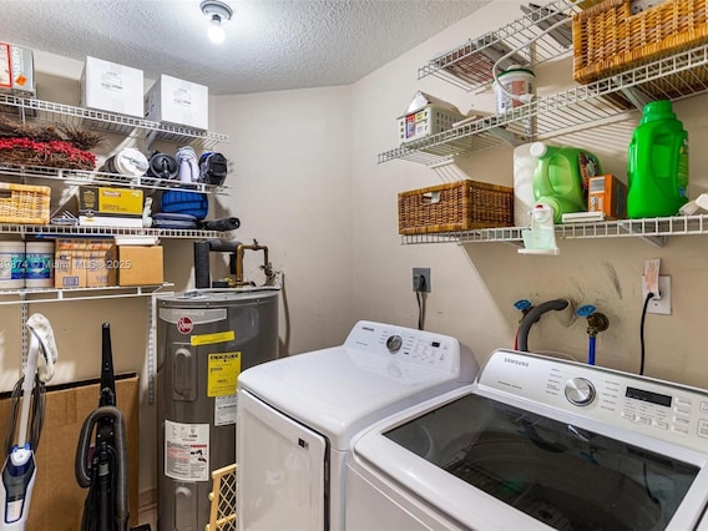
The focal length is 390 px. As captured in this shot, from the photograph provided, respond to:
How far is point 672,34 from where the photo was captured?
0.82 meters

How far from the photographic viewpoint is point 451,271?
71.2 inches

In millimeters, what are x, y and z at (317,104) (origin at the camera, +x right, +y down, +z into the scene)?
(-227, -1015, 2465)

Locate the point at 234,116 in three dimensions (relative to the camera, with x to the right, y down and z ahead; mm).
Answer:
(-723, -911, 2418)

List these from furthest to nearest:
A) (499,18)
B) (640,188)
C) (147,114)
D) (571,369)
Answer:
(147,114)
(499,18)
(571,369)
(640,188)

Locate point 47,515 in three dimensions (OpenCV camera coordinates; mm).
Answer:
(-1391, 1140, 1840)

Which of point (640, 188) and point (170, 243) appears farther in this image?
point (170, 243)

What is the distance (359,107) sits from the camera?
2389mm

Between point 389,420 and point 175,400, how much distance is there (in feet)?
3.83

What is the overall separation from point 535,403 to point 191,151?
199 centimetres

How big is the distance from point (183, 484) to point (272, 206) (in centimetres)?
152

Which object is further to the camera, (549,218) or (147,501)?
(147,501)

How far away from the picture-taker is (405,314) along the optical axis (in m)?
2.06

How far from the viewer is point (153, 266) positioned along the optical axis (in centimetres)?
193

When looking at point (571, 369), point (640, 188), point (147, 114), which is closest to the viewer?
point (640, 188)

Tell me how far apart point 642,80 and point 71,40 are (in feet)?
7.60

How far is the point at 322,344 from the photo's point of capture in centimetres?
243

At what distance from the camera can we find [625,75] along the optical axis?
95 centimetres

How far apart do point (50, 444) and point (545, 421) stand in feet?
6.99

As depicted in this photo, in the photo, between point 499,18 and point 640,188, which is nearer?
point 640,188

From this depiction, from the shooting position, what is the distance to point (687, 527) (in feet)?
2.11

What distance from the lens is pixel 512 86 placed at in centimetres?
131

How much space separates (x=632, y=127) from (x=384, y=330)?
3.76 feet
